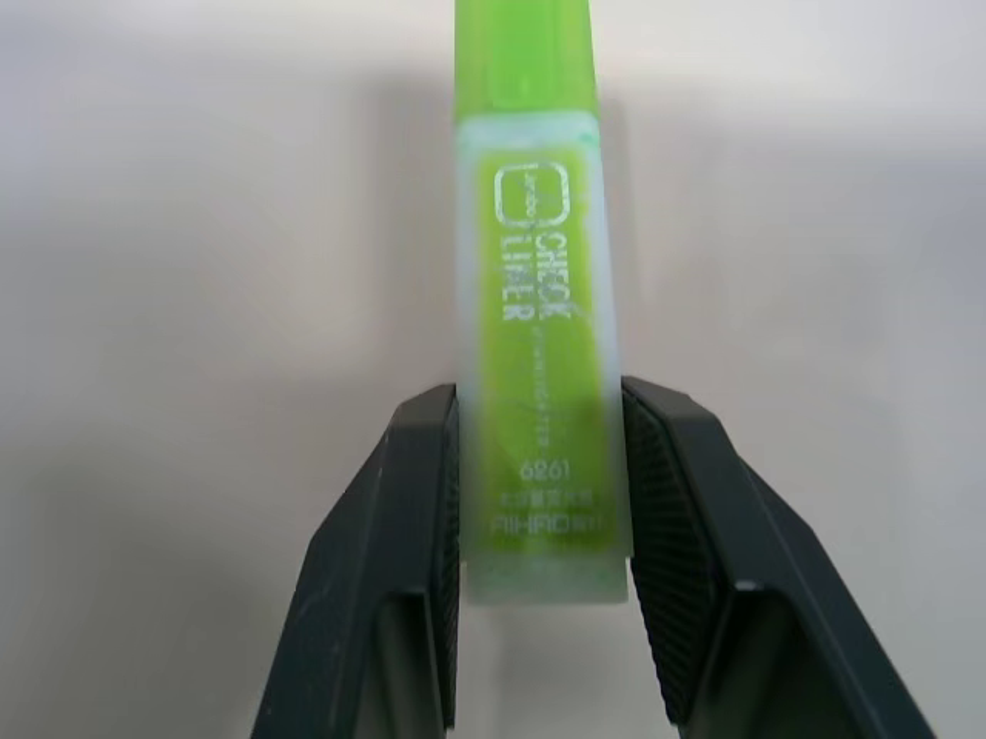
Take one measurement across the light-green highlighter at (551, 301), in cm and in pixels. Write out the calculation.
Actual size ≈ 2.1 cm
Edges: (460, 303), (611, 300)
Size in pixels = √((611 - 460)² + (303 - 300)²) = 151 px
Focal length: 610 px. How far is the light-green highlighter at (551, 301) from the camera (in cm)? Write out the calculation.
Distance from the camera = focal length × actual size / size in pixels = 610 × 2.1 / 151 = 8.5 cm
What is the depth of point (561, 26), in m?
0.09
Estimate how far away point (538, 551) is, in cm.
8.0
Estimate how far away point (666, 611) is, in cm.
6.9
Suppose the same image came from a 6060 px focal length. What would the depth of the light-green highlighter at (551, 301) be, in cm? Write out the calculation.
Distance from the camera = focal length × actual size / size in pixels = 6060 × 2.1 / 151 = 84.3 cm
